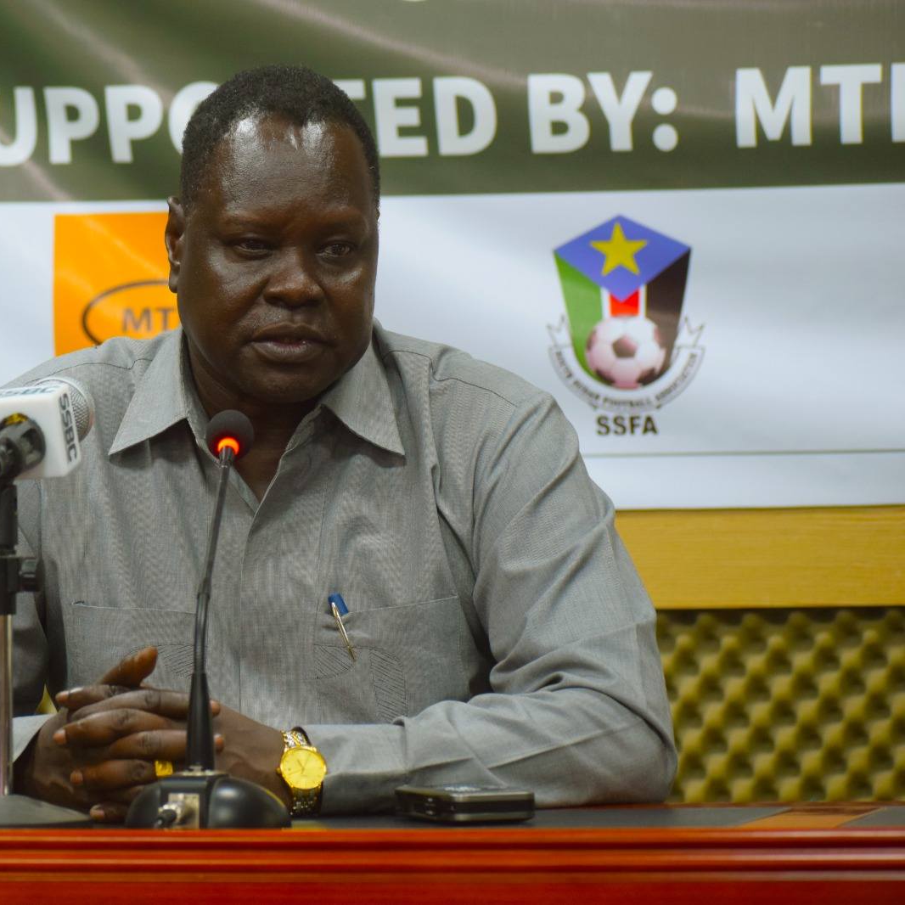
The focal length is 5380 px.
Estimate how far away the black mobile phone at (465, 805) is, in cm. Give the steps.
Edge pixels: (396, 805), (536, 805)
True size parallel to the image plane: about 9.3 cm
Size in pixels = 536 - 396 = 140 px
Distance from the camera = focal length * true size / size in pixels = 5380 * 9.3 / 140 = 357.4 cm
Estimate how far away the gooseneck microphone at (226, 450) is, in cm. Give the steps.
Edge pixels: (233, 410), (190, 770)
True size parallel to the image plane: about 24.3 cm
Size in pixels = sqrt((233 - 190)^2 + (770 - 410)^2) = 363 px
Distance from the camera = focal length * true size / size in pixels = 5380 * 24.3 / 363 = 360.1 cm
